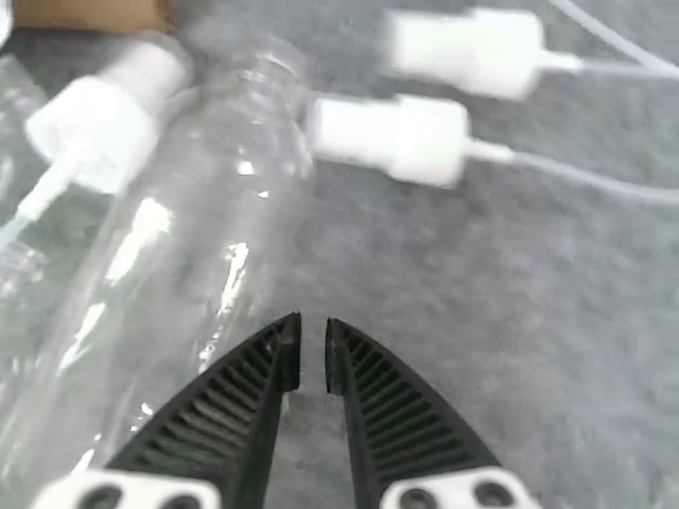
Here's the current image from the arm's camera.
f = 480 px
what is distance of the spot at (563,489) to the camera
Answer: 145 mm
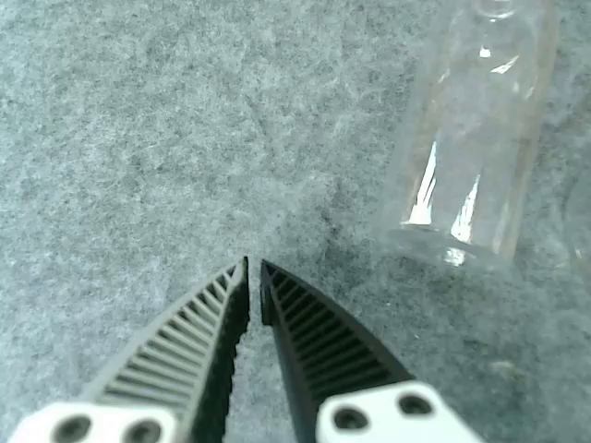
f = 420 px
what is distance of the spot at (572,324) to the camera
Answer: 135 mm
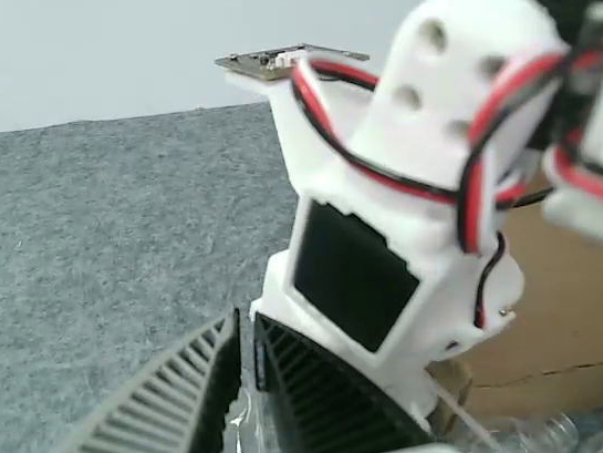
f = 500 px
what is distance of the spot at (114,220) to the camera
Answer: 417 mm
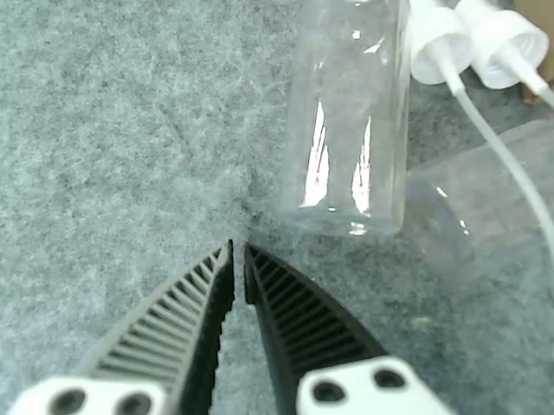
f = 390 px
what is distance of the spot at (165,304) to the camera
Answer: 101 mm
